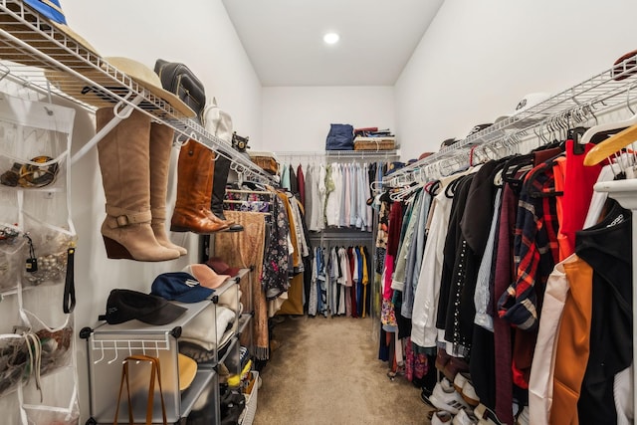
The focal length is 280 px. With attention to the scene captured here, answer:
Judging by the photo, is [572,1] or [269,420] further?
[269,420]

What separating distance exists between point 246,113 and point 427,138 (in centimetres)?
183

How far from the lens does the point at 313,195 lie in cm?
334

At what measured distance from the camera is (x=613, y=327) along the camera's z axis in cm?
62

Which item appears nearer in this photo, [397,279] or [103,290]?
[103,290]

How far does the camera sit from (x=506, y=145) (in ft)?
4.56

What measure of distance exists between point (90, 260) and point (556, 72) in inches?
79.5

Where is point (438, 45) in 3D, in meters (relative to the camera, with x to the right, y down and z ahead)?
(1.01, -1.41, 2.35)

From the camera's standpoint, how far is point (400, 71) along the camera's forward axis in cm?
332

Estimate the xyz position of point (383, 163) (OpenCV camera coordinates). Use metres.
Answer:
(0.77, -0.58, 3.31)

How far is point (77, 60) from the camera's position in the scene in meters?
0.59

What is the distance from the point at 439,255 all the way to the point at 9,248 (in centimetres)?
137

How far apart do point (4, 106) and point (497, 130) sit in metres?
1.51

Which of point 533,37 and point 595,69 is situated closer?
point 595,69

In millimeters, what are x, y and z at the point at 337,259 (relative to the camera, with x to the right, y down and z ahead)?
(229, 553, 3293)

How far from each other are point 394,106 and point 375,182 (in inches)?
49.9

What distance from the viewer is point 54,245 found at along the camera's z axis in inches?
26.5

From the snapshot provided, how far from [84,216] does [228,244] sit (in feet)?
2.94

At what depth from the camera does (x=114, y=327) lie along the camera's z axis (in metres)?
0.91

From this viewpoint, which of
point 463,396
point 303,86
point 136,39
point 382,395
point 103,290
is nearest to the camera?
point 103,290

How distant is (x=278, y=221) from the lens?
6.48ft

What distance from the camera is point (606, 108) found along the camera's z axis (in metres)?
0.98

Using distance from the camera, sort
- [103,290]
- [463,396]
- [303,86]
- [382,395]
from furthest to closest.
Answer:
[303,86] > [382,395] > [463,396] > [103,290]
